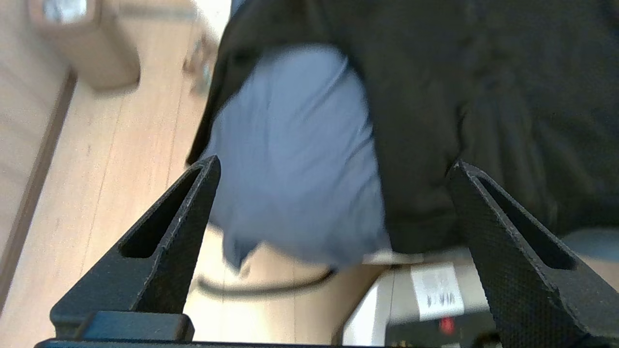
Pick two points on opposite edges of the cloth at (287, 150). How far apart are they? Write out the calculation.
Physical span ≈ 30.1 cm
Opposite edges: (272, 50), (304, 260)
Apparent span = √((304 - 272)² + (260 - 50)²) = 212 px
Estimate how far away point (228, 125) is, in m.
0.394
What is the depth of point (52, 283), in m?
0.879
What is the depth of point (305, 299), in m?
0.955
